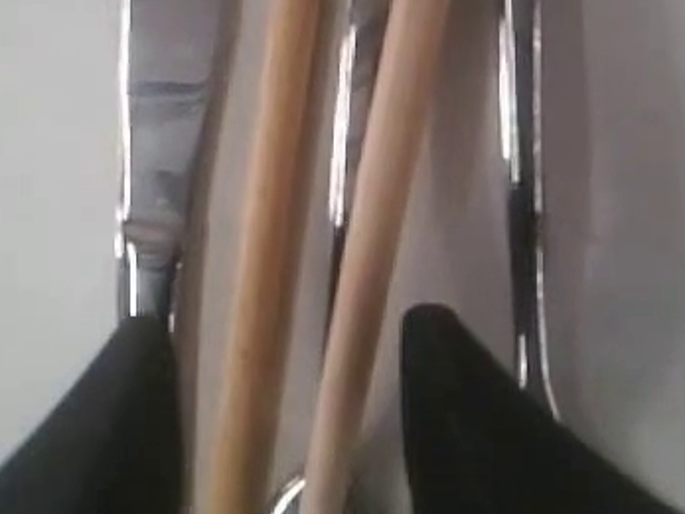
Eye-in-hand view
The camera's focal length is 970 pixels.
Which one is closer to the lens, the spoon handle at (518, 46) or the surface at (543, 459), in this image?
surface at (543, 459)
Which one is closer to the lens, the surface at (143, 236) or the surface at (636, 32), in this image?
surface at (636, 32)
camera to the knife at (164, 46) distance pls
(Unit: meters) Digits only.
0.143
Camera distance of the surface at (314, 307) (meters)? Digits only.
0.143
